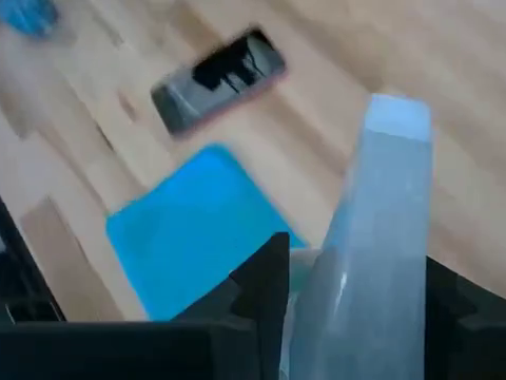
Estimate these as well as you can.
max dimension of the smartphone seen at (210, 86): 0.153 metres
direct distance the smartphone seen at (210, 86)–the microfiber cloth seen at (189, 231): 0.170 metres
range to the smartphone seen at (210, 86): 0.393 metres
